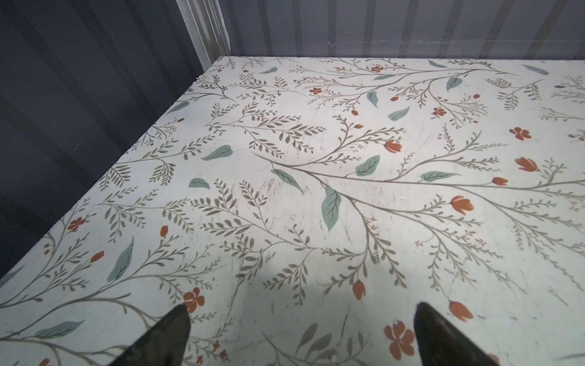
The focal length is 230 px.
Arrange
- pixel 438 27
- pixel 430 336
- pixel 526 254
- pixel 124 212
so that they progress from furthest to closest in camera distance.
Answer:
pixel 438 27, pixel 124 212, pixel 526 254, pixel 430 336

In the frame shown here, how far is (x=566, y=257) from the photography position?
0.13 metres

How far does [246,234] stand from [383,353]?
0.11 meters

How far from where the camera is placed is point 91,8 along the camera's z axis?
250 millimetres

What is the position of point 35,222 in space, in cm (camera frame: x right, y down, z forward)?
(-24.4, 3.5, 22.4)

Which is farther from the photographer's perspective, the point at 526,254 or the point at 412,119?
the point at 412,119

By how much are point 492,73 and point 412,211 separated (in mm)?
231

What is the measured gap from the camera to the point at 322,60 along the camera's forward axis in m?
0.34

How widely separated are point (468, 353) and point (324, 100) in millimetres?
253

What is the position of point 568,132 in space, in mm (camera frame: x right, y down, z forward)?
(251, -43, 195)

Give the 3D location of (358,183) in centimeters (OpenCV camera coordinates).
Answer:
(5.7, 0.1, 19.0)

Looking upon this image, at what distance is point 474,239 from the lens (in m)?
0.15

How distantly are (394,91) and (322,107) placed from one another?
8.9 centimetres

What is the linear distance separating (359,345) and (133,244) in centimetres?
17.7

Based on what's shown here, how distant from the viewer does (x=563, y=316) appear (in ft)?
0.38

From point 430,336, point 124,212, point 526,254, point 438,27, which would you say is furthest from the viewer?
point 438,27

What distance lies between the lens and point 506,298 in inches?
4.92

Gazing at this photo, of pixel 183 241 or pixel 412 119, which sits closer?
pixel 183 241

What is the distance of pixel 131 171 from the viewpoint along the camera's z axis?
0.776 ft

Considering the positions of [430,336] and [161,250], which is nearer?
[430,336]

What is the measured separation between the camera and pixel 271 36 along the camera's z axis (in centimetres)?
39.6

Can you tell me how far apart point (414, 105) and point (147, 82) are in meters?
0.35

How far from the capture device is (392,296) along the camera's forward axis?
0.13m
